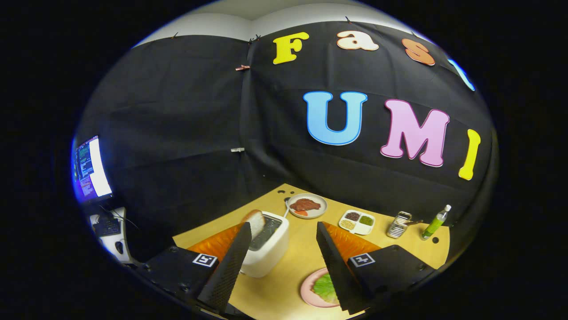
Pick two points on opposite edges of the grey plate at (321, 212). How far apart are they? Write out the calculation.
True size: about 20.8 cm
Opposite edges: (286, 206), (327, 206)
Apparent size = 327 - 286 = 41 px
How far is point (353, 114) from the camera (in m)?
0.594
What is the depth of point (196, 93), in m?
0.654
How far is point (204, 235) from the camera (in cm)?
46.6
